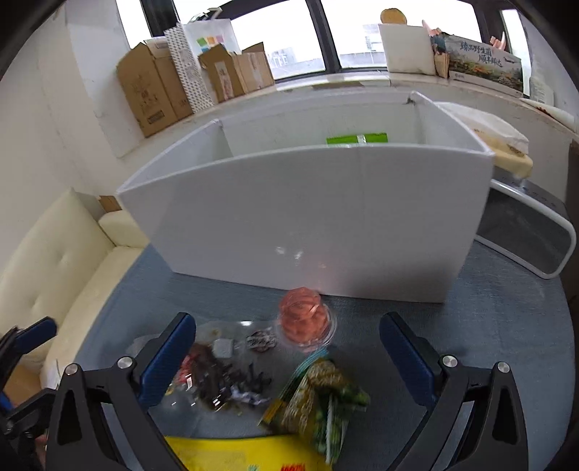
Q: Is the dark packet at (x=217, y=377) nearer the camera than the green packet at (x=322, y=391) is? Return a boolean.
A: false
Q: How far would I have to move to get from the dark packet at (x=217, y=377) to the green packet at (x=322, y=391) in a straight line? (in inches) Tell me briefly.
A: Around 3.1in, point to point.
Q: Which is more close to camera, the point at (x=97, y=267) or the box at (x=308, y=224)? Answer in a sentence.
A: The box at (x=308, y=224) sits closer.
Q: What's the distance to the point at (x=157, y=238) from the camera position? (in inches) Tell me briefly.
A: 7.7in, roughly.
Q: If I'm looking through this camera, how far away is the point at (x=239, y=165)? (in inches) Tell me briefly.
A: Looks like 4.1in.
